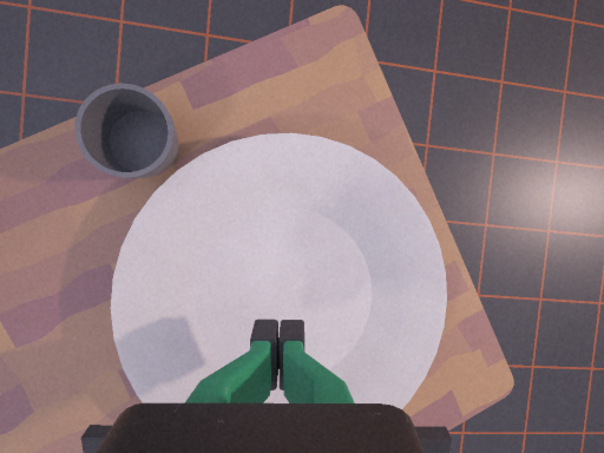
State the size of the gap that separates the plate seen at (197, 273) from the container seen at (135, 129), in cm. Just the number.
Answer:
0.5
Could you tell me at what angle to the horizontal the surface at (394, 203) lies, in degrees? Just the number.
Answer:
22
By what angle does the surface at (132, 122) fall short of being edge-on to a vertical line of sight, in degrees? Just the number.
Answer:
90
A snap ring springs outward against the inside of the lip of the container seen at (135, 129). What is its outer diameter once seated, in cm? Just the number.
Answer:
3.6
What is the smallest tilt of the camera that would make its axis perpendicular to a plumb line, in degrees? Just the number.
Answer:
81
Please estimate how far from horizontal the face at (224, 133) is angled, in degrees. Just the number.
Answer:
0
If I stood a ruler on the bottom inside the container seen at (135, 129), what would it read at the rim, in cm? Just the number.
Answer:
3.1
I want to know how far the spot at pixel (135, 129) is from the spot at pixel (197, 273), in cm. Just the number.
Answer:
8.0
